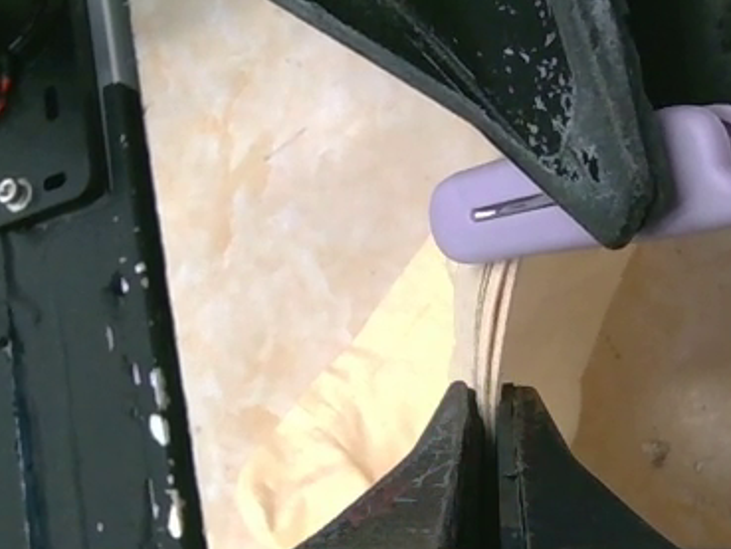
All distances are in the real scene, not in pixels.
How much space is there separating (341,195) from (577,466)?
233mm

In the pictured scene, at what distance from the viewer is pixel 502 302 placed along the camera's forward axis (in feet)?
0.431

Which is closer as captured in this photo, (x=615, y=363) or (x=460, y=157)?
(x=615, y=363)

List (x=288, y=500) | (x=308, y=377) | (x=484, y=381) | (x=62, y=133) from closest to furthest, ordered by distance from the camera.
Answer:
(x=484, y=381), (x=288, y=500), (x=308, y=377), (x=62, y=133)

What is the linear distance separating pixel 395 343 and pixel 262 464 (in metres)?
0.061

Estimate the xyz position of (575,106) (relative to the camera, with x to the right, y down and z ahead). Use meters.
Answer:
(0.023, -0.019, 0.093)

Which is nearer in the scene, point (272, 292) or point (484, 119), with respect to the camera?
point (484, 119)

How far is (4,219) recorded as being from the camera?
1.233ft

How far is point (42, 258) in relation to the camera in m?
0.375

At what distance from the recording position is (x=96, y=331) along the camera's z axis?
35.7 centimetres

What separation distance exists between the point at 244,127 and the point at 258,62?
2.7cm

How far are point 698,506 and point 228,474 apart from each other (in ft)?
0.546

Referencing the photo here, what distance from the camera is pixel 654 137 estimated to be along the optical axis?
0.304 ft

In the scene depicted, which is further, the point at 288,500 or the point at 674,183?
the point at 288,500

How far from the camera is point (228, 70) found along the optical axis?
35.9 centimetres

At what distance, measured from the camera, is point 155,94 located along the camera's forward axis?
37.2cm

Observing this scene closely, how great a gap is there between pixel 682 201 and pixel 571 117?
1.6 centimetres

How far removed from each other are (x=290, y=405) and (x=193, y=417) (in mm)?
40

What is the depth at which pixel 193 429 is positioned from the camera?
0.332 metres

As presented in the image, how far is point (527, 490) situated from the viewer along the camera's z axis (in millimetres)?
93

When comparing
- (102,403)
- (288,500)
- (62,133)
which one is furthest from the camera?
(62,133)

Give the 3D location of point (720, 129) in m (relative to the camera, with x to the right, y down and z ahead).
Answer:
(0.041, -0.017, 0.093)

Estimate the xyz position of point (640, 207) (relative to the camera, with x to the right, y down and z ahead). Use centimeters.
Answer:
(3.1, -0.8, 9.2)
